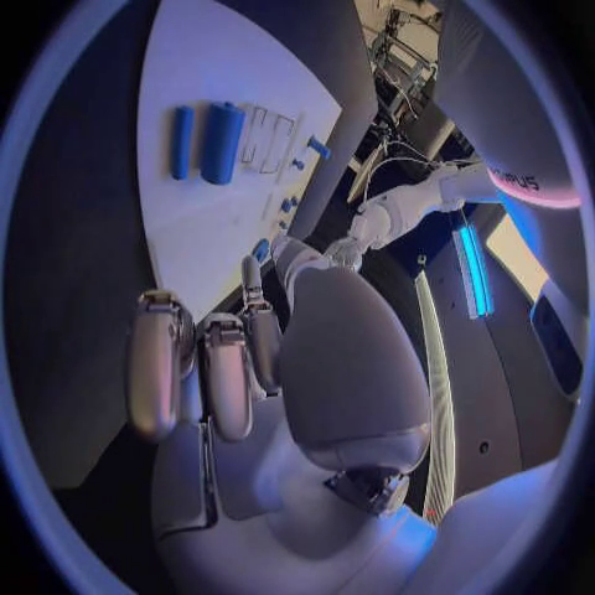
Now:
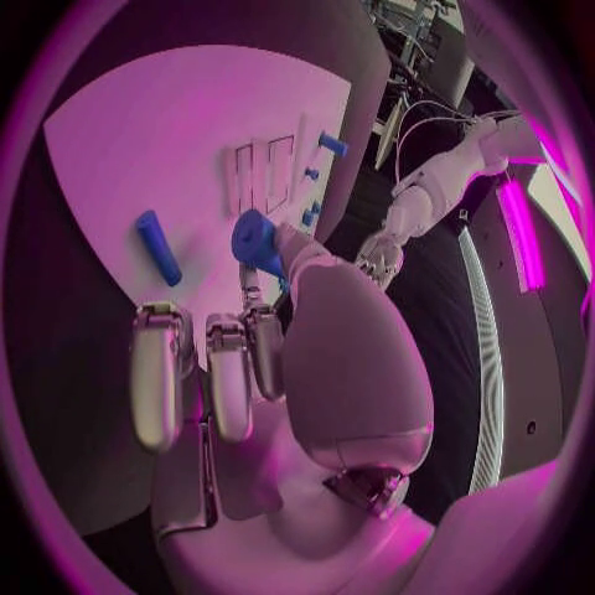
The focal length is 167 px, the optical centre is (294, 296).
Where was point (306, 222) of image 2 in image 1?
[285, 209]
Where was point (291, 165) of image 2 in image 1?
[286, 147]
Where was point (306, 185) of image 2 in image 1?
[291, 175]
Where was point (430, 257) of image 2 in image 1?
[388, 290]
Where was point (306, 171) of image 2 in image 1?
[294, 161]
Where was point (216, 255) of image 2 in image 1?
[211, 189]
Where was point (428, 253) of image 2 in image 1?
[386, 287]
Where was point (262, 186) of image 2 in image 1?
[263, 148]
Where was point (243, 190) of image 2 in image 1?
[249, 142]
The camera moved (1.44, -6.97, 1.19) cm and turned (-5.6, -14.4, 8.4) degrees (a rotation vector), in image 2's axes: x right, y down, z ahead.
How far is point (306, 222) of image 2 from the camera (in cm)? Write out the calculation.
Match in image 1: (285, 209)
Lens distortion: too large to triangulate
Depth ≈ 30.6 cm
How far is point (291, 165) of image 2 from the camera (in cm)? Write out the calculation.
Match in image 1: (286, 147)
Lens distortion: too large to triangulate
Depth ≈ 19.6 cm
